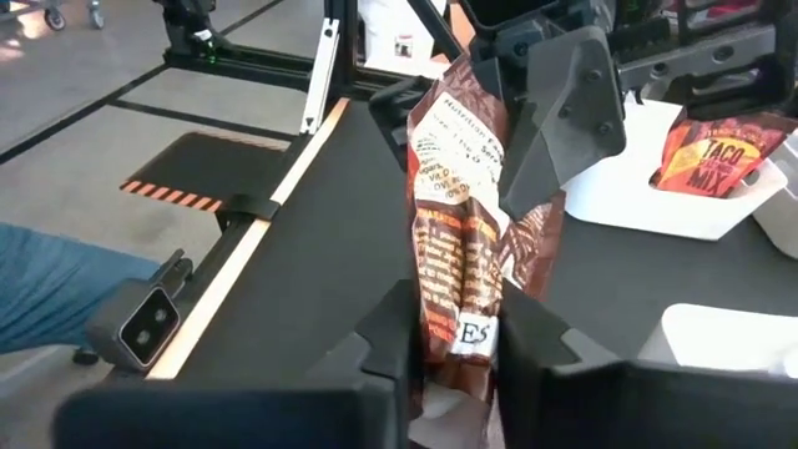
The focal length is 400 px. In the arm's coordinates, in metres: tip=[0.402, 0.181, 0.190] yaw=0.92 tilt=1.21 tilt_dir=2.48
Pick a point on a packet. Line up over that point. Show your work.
Packet: at (716, 150)
Going straight down, the gripper lands at: (439, 295)
Error right in the picture ~ 0.313 m
Error up in the picture ~ 0.286 m
Picture right, in the arm's axes = (cos(yaw), sin(yaw)) = (cos(0.92), sin(0.92)) = (0.606, 0.796)
Picture up, in the arm's axes = (-sin(yaw), cos(yaw)) = (-0.796, 0.606)
Move = error right * picture right + error up * picture up = 0.313 * (0.606, 0.796) + 0.286 * (-0.796, 0.606) = (-0.038, 0.422) m
Target = tip + move = (0.402, 0.181) + (-0.038, 0.422) = (0.364, 0.603) m
Distance to move = sqrt((-0.038)**2 + 0.422**2) = 0.424 m
Lined up to begin with (within 0.02 m)? 0.424 >= 0.02, so no
